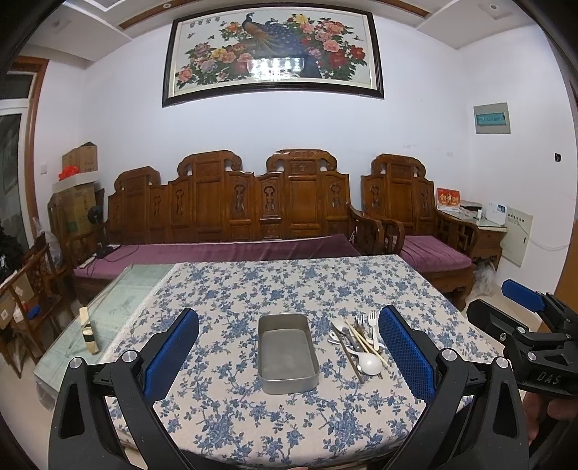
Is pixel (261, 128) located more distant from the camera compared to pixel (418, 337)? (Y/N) Y
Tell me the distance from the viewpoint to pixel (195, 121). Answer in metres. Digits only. 1.43
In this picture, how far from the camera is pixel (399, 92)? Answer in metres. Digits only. 1.37
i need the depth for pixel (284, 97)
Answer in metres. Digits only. 1.41
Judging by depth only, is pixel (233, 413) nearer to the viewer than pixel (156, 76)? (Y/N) Y
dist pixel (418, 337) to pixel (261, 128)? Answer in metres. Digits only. 1.69
